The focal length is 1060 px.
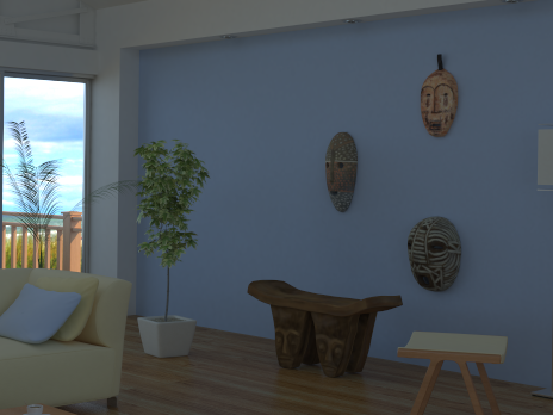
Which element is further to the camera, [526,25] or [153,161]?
[153,161]

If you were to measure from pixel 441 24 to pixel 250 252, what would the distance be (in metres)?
2.25

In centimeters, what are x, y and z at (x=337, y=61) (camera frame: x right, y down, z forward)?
(41, -99, 717)

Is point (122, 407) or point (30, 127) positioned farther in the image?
point (30, 127)

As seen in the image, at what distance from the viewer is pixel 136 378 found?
607 cm

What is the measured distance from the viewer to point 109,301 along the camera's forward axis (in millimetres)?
5211

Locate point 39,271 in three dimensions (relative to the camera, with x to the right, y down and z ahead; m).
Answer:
(-1.29, 0.35, 5.71)

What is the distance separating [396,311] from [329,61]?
175cm

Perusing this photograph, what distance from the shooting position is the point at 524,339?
619 centimetres

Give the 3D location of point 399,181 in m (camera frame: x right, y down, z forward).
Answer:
(0.79, -0.16, 6.81)

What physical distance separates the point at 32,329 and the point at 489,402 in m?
2.22

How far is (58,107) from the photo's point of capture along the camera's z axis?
28.4ft

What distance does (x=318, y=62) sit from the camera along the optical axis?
23.9 ft

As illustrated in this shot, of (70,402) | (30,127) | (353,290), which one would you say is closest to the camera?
(70,402)

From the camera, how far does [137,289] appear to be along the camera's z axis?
8750mm

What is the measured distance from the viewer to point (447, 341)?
5.10 meters

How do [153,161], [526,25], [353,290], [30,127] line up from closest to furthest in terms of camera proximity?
[526,25], [153,161], [353,290], [30,127]

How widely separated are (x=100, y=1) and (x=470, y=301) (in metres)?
4.06

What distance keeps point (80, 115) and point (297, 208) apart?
2385 millimetres

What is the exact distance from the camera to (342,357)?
20.3ft

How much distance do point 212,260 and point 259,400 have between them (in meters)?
2.60

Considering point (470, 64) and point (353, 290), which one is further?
point (353, 290)

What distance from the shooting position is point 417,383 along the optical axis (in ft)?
20.2
